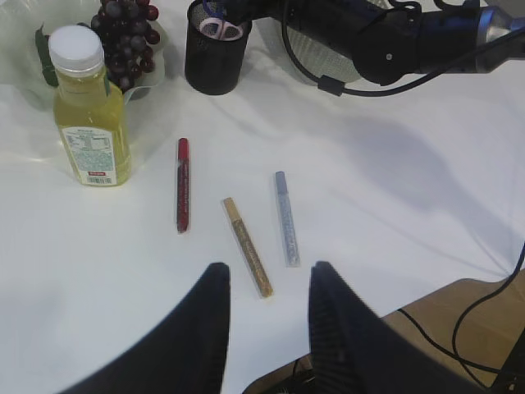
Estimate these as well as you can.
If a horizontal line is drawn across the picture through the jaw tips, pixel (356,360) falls below it.
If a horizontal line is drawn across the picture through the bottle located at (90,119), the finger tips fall below it.
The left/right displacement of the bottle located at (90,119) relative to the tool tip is 16 cm left.
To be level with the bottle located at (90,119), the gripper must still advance 27 cm.
